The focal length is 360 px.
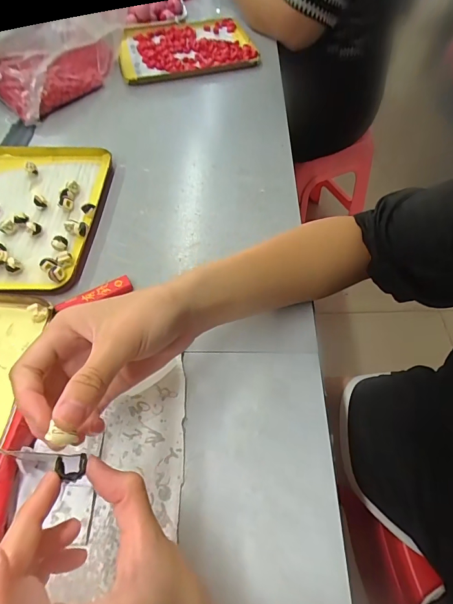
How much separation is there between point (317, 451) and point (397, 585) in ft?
0.959

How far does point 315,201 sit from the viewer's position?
1.471 metres

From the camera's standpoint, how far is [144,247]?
40.7 cm

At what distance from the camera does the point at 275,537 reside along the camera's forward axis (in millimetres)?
254

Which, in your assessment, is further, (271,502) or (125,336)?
(271,502)

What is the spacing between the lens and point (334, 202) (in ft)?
4.844

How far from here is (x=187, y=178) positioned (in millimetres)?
471

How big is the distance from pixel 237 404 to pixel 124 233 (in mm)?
238

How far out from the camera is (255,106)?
71.0 cm

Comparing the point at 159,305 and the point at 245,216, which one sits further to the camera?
the point at 245,216

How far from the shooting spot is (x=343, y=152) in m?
0.965

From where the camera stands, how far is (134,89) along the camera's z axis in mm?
613

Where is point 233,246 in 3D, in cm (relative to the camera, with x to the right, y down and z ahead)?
(0.8, -6.3, 41.2)

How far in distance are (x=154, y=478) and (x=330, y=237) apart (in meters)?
0.247

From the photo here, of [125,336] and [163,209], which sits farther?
[163,209]

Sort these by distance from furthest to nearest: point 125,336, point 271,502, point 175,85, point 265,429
point 175,85
point 265,429
point 271,502
point 125,336

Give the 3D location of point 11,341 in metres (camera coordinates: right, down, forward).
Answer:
(-0.204, 0.038, 0.342)

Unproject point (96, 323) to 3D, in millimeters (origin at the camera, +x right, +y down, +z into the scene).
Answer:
(-81, 13, 224)

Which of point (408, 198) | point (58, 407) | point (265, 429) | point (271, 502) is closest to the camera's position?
point (58, 407)

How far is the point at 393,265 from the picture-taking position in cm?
32.3

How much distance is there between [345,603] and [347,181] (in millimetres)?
1066

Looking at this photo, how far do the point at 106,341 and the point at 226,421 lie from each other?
13.7 centimetres

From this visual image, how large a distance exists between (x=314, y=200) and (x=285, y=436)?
1.323 metres
